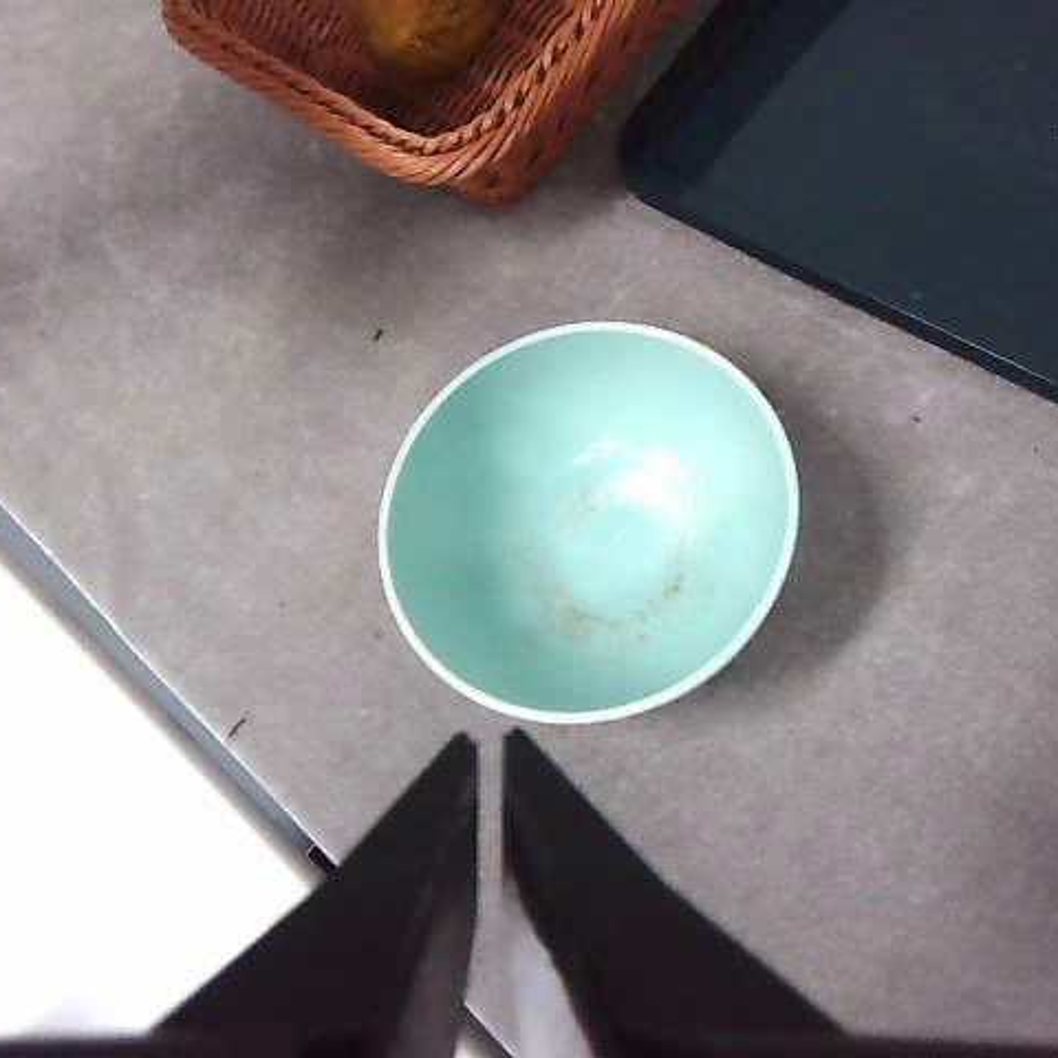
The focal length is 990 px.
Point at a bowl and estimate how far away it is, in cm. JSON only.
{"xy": [589, 519], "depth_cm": 33.1}
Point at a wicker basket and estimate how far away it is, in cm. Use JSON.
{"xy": [435, 100], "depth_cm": 40.8}
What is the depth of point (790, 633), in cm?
30.2
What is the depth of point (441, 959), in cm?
9.1
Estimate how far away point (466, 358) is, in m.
0.372
